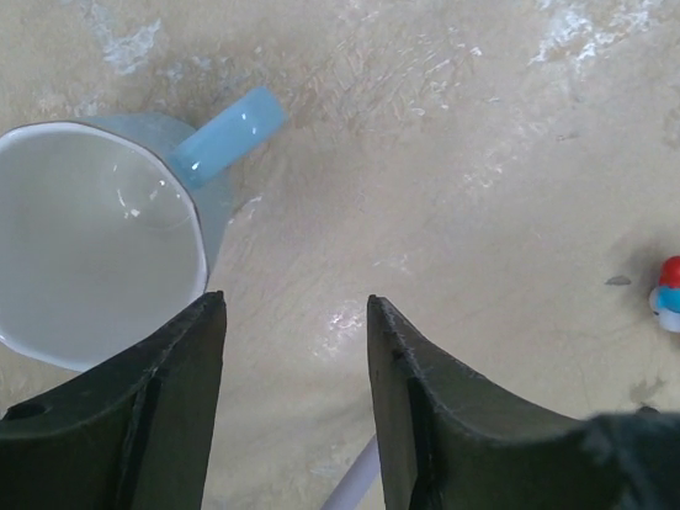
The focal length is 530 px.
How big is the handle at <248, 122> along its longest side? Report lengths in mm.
40 millimeters.
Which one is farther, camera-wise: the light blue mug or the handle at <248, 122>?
The light blue mug is deeper.
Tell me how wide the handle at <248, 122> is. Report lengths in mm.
Close to 14 millimeters.
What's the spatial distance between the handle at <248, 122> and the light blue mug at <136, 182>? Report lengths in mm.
About 121 millimeters, straight-line.
